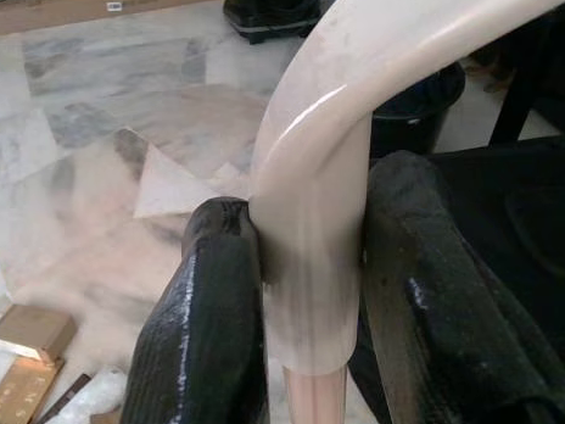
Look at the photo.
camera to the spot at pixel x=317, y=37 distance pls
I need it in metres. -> 0.070 metres
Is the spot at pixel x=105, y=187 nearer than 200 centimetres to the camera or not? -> Yes
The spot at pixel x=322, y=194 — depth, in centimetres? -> 7.8 centimetres
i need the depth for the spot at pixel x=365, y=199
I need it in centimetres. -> 8.6 centimetres
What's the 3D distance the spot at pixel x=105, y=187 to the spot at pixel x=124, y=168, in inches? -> 2.8 inches
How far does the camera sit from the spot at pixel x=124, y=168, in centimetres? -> 120.3 centimetres
